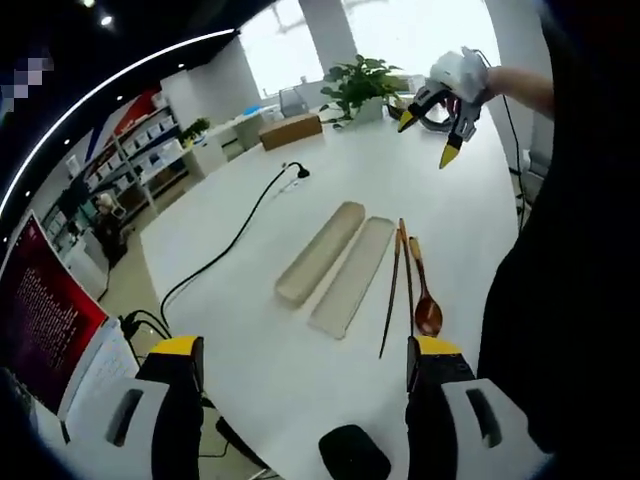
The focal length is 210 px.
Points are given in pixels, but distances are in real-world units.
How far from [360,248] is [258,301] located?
201 mm

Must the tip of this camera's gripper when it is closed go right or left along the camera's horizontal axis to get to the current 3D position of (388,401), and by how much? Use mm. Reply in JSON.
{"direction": "right", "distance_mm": 91}

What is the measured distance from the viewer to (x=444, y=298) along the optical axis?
0.260m

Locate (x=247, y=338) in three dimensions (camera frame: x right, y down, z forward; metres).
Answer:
(-0.105, 0.153, 0.297)

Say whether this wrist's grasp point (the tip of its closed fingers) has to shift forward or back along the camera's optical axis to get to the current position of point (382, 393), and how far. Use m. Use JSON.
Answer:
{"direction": "forward", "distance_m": 0.073}

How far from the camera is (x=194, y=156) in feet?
7.916

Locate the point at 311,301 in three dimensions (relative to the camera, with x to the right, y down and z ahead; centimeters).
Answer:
(-0.4, 9.4, 32.1)

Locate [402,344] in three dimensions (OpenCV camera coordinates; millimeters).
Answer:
(115, 135, 236)

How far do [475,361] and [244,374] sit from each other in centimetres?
32.2

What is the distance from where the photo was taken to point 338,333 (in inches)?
10.66

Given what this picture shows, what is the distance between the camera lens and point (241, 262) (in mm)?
425

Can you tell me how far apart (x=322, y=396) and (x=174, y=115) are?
5.157m

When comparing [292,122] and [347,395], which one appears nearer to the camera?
[347,395]

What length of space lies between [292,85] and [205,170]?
244.3cm

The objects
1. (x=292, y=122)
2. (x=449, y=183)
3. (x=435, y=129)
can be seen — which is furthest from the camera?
(x=292, y=122)

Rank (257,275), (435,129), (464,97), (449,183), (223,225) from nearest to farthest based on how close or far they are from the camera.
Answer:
1. (464,97)
2. (257,275)
3. (449,183)
4. (223,225)
5. (435,129)

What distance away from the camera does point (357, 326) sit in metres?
0.273

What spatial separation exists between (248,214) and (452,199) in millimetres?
515

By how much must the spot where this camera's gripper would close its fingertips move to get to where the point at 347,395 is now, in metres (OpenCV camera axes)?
(0.043, 0.139, 0.083)

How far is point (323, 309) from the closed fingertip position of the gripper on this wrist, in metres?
0.188

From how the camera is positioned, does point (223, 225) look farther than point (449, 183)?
Yes

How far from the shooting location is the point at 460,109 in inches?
8.45

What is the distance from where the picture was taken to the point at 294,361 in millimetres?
256

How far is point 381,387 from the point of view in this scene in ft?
0.667

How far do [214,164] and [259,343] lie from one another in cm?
297.0

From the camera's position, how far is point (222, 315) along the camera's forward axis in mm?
339
